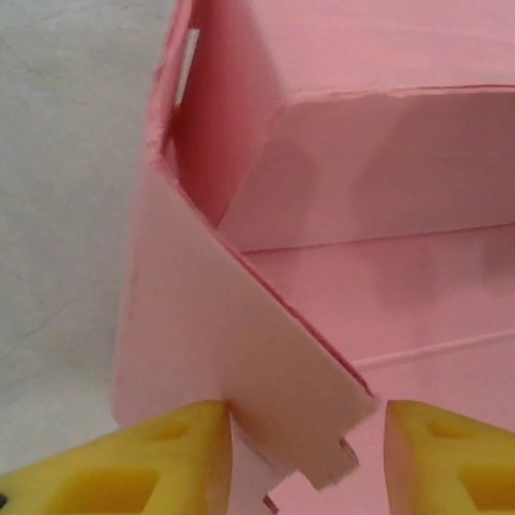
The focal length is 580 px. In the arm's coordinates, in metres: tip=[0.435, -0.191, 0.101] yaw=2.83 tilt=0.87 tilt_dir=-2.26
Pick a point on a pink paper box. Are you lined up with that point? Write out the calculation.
Pink paper box: at (375, 216)
Where the gripper would land if lowered straight down: (307, 433)
Offset right in the picture ≈ 0.046 m
Offset up in the picture ≈ 0.060 m
Picture right, in the arm's axes = (cos(yaw), sin(yaw)) = (cos(2.83), sin(2.83)) = (-0.952, 0.307)
Picture up, in the arm's axes = (-sin(yaw), cos(yaw)) = (-0.307, -0.952)
Move = offset right · picture right + offset up · picture up = 0.046 · (-0.952, 0.307) + 0.060 · (-0.307, -0.952) = (-0.062, -0.043) m
Goal = tip + move = (0.435, -0.191) + (-0.062, -0.043) = (0.373, -0.234) m
Distance to move = √((-0.062)² + (-0.043)²) = 0.075 m
Lined up (within 0.02 m)? 0.075 ≥ 0.02, so no
